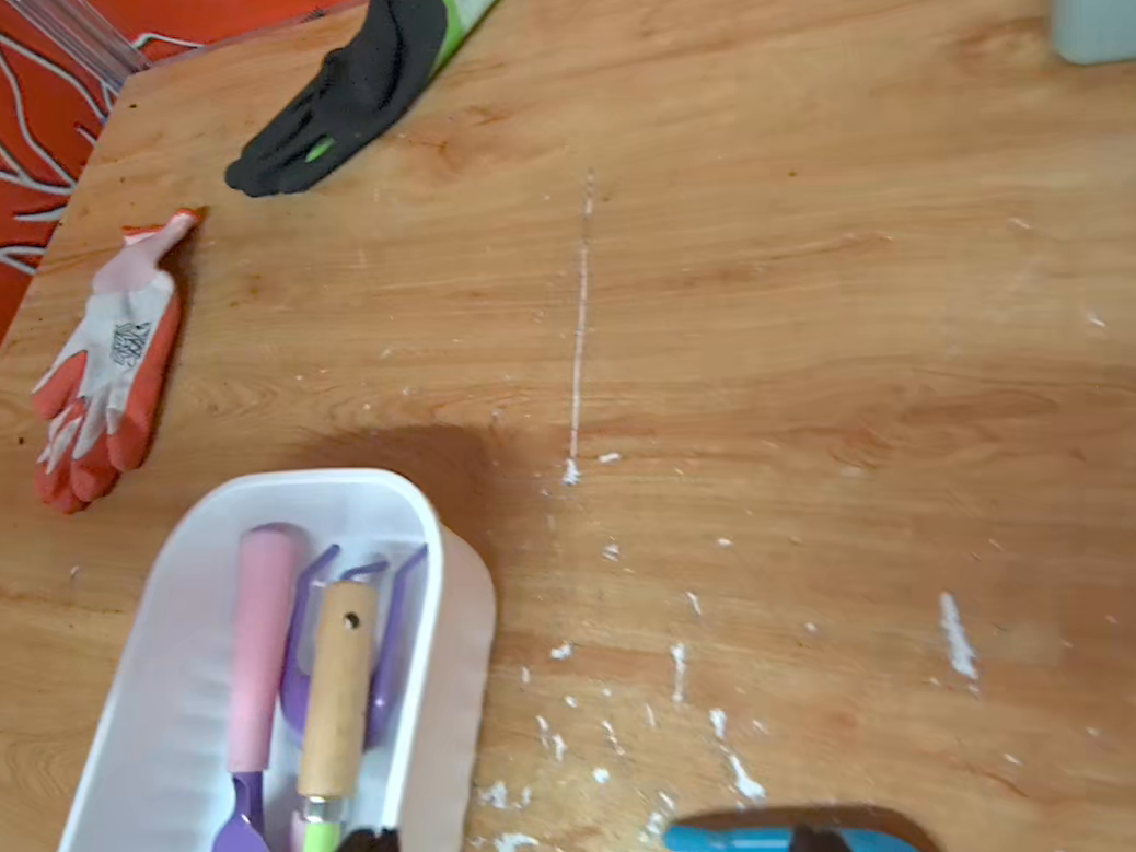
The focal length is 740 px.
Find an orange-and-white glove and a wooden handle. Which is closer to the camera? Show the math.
Orange-and-white glove: at (94, 398), depth ≈ 49.1 cm
Wooden handle: at (335, 731), depth ≈ 30.1 cm
Depths: 30.1 < 49.1
Answer: wooden handle
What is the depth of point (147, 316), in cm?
51.8
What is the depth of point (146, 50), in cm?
70.7
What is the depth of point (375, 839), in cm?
8.2
